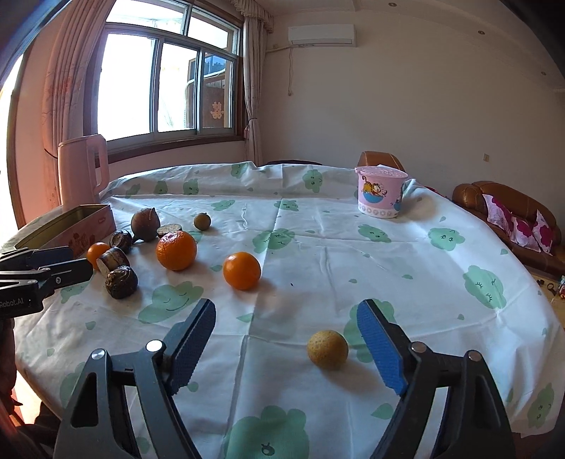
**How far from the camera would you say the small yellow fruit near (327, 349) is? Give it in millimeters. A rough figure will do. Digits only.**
117

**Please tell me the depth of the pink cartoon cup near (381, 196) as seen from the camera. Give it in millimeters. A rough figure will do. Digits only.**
352

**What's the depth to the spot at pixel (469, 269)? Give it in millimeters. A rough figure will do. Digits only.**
189

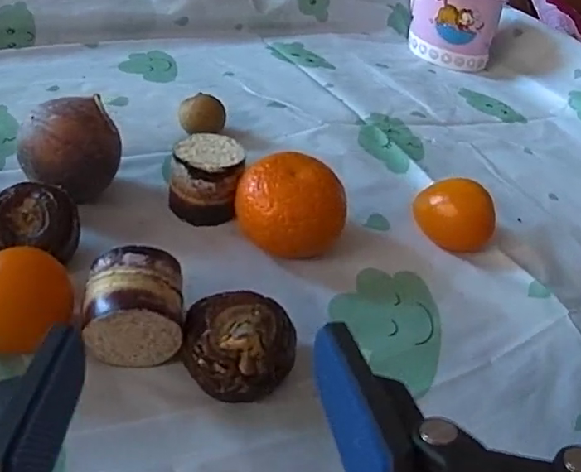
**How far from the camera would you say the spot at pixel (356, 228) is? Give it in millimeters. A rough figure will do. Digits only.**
237

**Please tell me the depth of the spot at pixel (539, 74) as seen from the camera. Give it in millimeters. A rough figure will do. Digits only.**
451

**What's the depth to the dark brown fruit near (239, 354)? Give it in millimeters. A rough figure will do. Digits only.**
147

